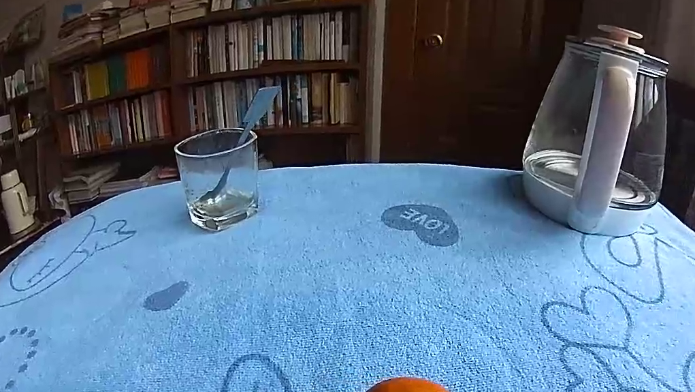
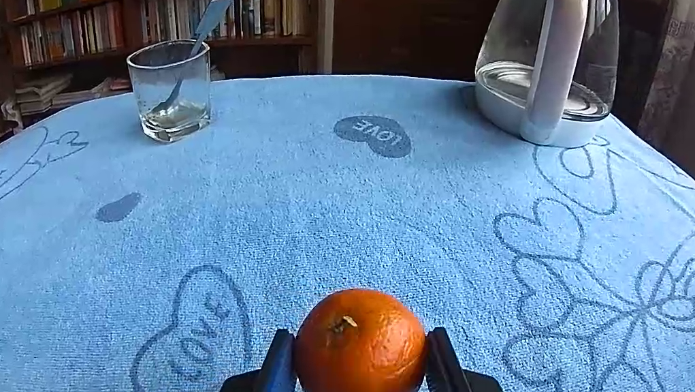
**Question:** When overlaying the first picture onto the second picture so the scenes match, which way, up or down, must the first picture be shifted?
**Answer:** up

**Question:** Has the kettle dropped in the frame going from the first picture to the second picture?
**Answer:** no

